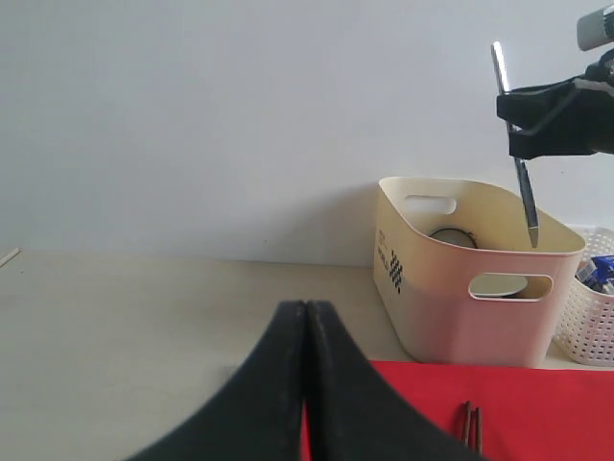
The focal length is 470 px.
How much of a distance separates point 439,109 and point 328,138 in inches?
5.80

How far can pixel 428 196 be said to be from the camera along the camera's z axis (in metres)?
0.66

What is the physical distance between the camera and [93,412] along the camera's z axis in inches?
15.95

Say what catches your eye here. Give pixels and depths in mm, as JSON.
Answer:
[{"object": "cream bin", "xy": [451, 318], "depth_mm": 457}, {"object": "desk", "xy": [126, 327], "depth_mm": 523}]

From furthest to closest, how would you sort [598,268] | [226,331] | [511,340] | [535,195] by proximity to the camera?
[535,195]
[598,268]
[226,331]
[511,340]

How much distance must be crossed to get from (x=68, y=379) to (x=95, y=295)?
0.506 feet

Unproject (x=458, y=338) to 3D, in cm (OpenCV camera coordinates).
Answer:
(15.0, 12.6, 46.5)

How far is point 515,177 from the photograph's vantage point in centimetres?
65.1

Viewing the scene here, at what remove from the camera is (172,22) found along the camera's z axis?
1.842 feet

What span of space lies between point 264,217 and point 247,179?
0.06m

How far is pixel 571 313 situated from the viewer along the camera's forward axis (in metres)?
0.52

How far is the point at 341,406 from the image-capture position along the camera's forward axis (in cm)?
7.2

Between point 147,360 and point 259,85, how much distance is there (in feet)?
1.12

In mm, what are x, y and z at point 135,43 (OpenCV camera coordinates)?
(-203, -199, 571)

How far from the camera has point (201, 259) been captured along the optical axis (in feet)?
2.27

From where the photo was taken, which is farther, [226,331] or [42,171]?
[42,171]

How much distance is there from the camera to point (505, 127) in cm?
62.1

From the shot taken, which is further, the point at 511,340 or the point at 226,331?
the point at 226,331
